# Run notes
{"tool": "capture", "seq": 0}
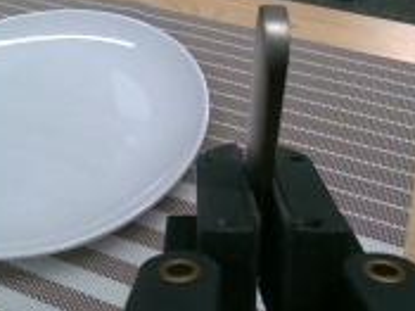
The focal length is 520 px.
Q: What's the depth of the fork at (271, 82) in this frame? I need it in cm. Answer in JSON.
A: {"value_cm": 8.2}
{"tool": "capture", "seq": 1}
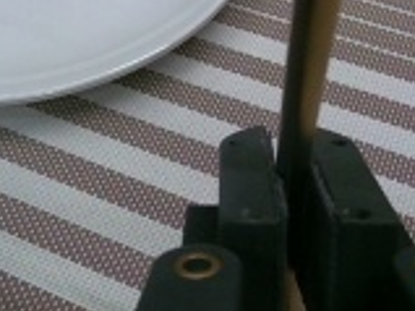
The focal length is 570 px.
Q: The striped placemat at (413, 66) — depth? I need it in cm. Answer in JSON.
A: {"value_cm": 21.7}
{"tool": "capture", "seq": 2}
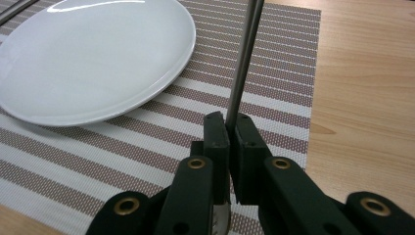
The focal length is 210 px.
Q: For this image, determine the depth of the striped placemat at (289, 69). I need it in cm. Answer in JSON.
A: {"value_cm": 20.7}
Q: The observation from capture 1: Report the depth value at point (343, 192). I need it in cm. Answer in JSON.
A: {"value_cm": 8.1}
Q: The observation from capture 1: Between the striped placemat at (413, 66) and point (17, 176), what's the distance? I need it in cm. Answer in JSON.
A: {"value_cm": 15.3}
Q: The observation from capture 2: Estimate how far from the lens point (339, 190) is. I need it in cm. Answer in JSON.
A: {"value_cm": 14.7}
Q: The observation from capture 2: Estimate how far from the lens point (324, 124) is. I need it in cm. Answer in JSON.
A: {"value_cm": 17.4}
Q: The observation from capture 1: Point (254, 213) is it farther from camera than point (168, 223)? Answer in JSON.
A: {"value": false}
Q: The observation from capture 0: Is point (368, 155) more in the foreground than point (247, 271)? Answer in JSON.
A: {"value": false}
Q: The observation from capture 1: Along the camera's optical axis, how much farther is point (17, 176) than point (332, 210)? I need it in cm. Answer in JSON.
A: {"value_cm": 12.0}
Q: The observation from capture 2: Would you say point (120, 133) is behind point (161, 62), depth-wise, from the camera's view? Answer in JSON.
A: {"value": false}
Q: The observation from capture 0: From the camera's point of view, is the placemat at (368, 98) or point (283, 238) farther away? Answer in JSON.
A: {"value": "placemat at (368, 98)"}
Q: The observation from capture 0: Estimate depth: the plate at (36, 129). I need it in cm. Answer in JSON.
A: {"value_cm": 31.3}
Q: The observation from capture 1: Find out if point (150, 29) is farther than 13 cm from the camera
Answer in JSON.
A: {"value": true}
